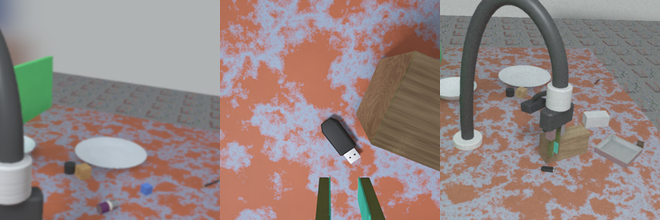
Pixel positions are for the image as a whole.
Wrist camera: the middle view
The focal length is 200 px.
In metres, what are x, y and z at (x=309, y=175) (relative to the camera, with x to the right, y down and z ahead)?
(-0.021, 0.066, 0.196)

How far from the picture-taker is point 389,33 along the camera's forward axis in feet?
0.55

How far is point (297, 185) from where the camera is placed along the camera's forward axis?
199 millimetres

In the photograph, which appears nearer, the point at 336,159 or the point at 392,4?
the point at 392,4

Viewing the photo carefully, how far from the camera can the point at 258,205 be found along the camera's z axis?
205 millimetres

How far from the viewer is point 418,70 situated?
0.10 m

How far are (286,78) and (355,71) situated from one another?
0.06 metres

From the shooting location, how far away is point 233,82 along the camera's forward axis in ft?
0.59

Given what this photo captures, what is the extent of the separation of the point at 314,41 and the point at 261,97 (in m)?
0.07

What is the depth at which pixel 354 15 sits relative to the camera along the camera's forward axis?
0.17m

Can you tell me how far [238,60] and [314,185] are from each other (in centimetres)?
14.1

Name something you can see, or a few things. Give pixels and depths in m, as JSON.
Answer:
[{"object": "USB stick", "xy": [340, 139], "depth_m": 0.179}, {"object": "block", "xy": [422, 113], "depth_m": 0.102}]

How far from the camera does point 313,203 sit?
0.20 meters

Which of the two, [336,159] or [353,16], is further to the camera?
[336,159]

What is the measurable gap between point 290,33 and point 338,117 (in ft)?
0.28

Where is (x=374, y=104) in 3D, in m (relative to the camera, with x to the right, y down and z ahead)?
(0.030, -0.004, 0.130)

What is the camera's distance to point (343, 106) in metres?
0.18
